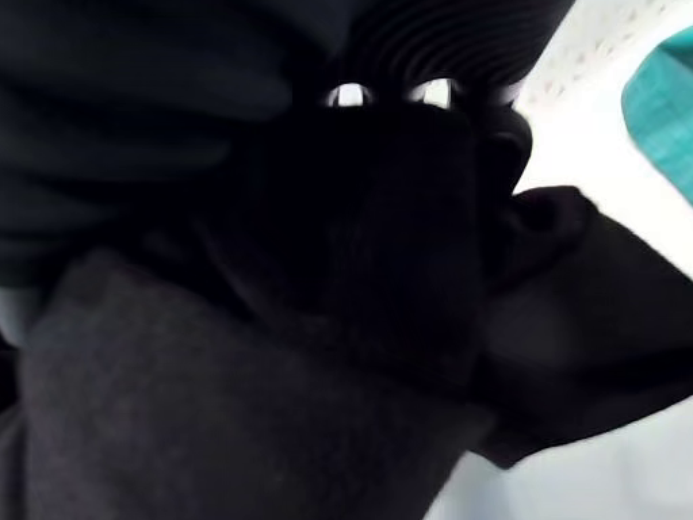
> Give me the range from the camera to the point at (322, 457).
~2.3 inches
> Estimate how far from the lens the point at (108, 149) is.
~1.9 inches
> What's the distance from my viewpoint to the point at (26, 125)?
~1.6 inches
